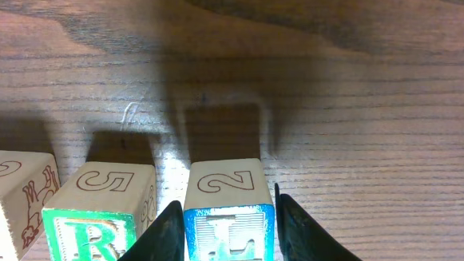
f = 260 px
For the fingers to point straight at the cube at [100, 212], how much horizontal and vertical travel is needed? Measure in meters.
Answer: 0.039 left, 0.012 up
To point the jaws dead-on at the block at [229, 208], how much should they move horizontally and vertically in the end effector's frame? Measure in meters.
Answer: 0.002 right, 0.013 up
What's the camera's distance to the block at [229, 208]? Measure in meters. Just the number.
Answer: 0.083
